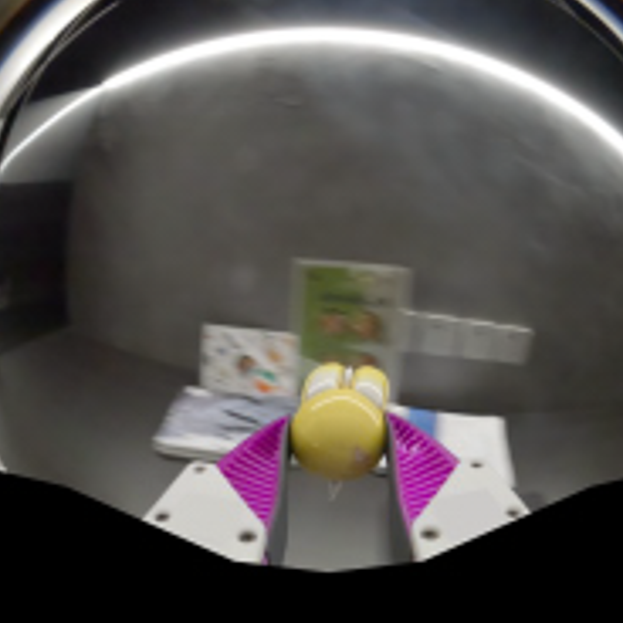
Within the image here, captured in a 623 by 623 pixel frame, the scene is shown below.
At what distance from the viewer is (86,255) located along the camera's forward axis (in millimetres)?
767

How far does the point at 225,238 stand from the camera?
2.189 ft

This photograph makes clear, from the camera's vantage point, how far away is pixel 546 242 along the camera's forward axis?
1.758 feet

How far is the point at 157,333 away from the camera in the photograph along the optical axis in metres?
0.747

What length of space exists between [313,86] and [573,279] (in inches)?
32.57

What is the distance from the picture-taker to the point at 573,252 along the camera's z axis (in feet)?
1.712

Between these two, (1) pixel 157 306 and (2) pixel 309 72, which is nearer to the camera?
(2) pixel 309 72

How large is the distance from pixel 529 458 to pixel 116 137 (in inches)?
56.89

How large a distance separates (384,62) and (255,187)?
0.465m

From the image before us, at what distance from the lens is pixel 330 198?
0.611 metres

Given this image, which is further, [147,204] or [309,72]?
[147,204]

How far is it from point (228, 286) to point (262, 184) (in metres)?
0.250

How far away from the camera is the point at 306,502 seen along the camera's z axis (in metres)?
0.365

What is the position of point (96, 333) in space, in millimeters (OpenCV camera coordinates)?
(-732, 79, 803)

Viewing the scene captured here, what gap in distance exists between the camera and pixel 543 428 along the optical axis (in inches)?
21.13

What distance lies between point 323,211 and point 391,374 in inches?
14.66

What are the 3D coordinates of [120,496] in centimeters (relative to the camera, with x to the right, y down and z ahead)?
(-28.0, 26.6, 28.6)

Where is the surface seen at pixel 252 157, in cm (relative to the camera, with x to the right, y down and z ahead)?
(-14.4, -36.1, 62.2)

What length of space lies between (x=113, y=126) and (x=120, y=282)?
56.2 centimetres

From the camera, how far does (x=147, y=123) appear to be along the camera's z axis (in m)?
0.655

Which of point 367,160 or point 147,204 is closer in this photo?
point 367,160
